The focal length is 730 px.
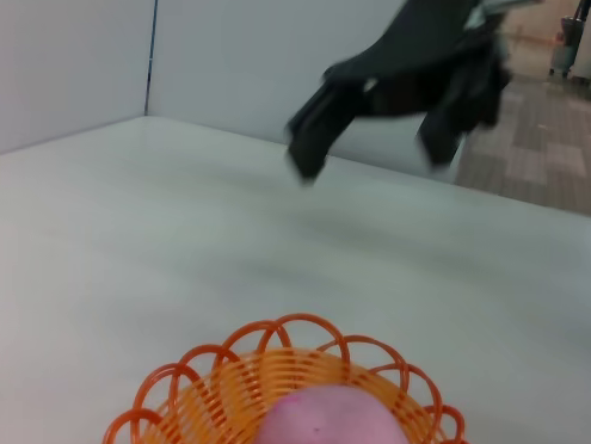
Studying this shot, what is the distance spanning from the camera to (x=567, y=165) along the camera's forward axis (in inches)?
122.75

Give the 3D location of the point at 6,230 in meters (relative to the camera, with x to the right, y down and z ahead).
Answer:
(-0.207, 0.006, 0.524)

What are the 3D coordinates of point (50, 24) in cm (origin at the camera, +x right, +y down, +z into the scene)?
(-23.3, -18.8, 69.3)

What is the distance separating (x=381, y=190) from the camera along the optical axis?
2.502ft

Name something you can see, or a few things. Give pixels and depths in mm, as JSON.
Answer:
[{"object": "basket", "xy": [172, 409], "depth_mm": 304}]

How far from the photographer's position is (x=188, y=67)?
886 millimetres

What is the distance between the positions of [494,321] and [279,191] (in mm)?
268

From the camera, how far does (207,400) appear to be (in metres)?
0.319

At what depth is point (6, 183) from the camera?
61.3 centimetres

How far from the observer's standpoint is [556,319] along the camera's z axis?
53.0 cm

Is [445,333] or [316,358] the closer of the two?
[316,358]

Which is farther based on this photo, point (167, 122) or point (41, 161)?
point (167, 122)

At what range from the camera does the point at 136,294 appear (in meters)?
0.466

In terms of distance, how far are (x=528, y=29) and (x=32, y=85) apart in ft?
15.616

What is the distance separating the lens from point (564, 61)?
4.953 metres

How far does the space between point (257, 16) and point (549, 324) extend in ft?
1.659

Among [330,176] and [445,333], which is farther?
[330,176]

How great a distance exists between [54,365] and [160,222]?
21.4 centimetres
